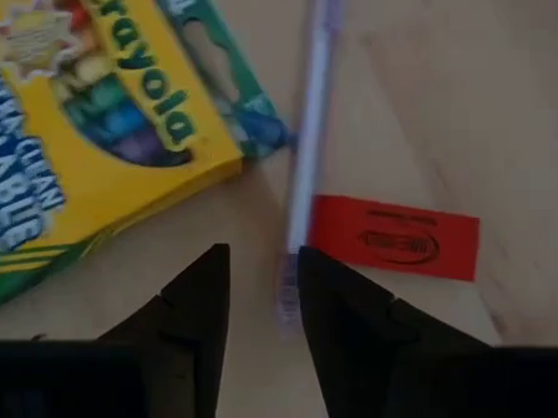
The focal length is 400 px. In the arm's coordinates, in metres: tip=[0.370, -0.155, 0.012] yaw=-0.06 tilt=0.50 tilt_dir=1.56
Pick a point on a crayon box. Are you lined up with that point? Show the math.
Crayon box: pixel (19, 144)
Where the gripper would land: (268, 267)
Error right in the image ≈ -0.065 m
Error up in the image ≈ 0.031 m
Image right, in the arm's axes = (cos(yaw), sin(yaw)) = (cos(-0.06), sin(-0.06)) = (0.998, -0.060)
Image up, in the arm's axes = (-sin(yaw), cos(yaw)) = (0.060, 0.998)
Move = error right × image right + error up × image up = -0.065 × (0.998, -0.060) + 0.031 × (0.060, 0.998) = (-0.063, 0.035) m
New position = tip + move = (0.370, -0.155) + (-0.063, 0.035) = (0.307, -0.120) m
Distance to move = √((-0.063)² + 0.035²) = 0.072 m
Lined up (within 0.02 m)? 0.072 ≥ 0.02, so no
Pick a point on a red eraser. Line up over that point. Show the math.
Red eraser: pixel (395, 234)
Where the gripper would land: (268, 267)
Error right in the image ≈ 0.038 m
Error up in the image ≈ 0.009 m
Image right, in the arm's axes = (cos(yaw), sin(yaw)) = (cos(-0.06), sin(-0.06)) = (0.998, -0.060)
Image up, in the arm's axes = (-sin(yaw), cos(yaw)) = (0.060, 0.998)
Move = error right × image right + error up × image up = 0.038 × (0.998, -0.060) + 0.009 × (0.060, 0.998) = (0.038, 0.007) m
New position = tip + move = (0.370, -0.155) + (0.038, 0.007) = (0.408, -0.148) m
Distance to move = √(0.038² + 0.007²) = 0.039 m
Lined up before moving (within 0.02 m)? 0.039 ≥ 0.02, so no
